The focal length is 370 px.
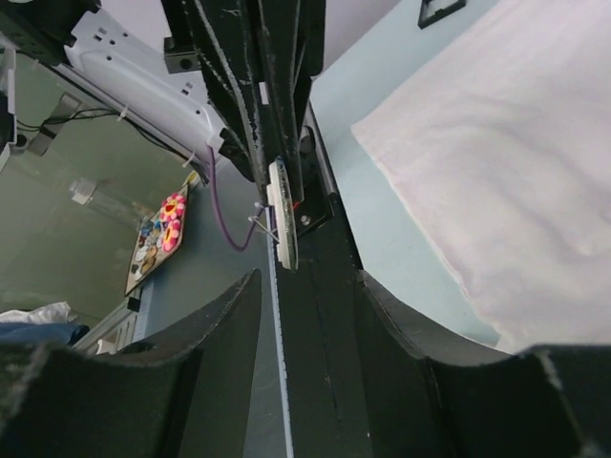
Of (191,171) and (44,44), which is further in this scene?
(191,171)

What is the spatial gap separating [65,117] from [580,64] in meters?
0.856

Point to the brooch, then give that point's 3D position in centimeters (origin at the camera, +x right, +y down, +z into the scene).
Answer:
(284, 215), at (-0.9, -0.6, 13.2)

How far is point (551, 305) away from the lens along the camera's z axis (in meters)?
0.264

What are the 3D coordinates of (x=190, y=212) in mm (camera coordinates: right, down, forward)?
(-276, -45, 863)

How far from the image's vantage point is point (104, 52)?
0.412 meters

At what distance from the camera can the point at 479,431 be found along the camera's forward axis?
0.046 m

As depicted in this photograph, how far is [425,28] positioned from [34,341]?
1615 mm

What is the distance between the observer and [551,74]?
0.365m

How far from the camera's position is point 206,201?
0.825 metres

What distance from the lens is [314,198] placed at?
20.97 inches

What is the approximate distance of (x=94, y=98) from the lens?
718mm

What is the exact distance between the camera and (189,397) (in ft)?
0.198

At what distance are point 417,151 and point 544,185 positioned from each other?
157 mm

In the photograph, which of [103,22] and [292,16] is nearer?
[292,16]

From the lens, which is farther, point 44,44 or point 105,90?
point 105,90

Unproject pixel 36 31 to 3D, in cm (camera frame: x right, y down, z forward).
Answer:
(-28.2, -20.6, 38.1)

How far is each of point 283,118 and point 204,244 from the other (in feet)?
2.029
